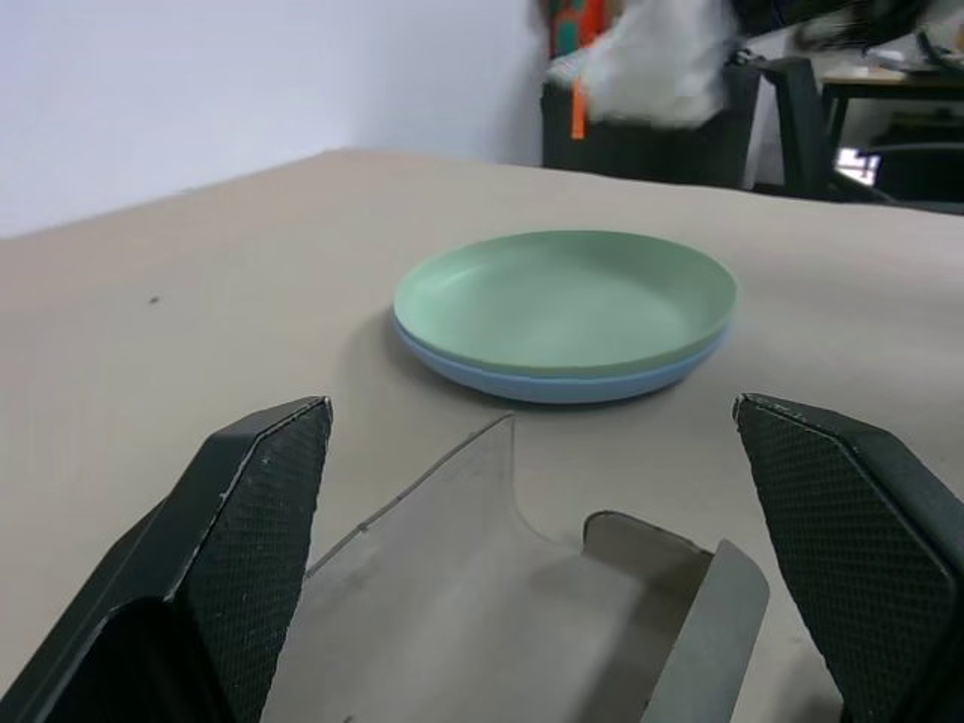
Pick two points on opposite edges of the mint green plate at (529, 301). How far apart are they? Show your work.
Real size ≈ 18.7 cm
Opposite edges: (395, 299), (734, 306)
Apparent size = √((734 - 395)² + (306 - 299)²) = 339 px
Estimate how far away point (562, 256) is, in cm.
41.9
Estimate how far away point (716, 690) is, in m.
0.144
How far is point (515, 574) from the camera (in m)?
0.207
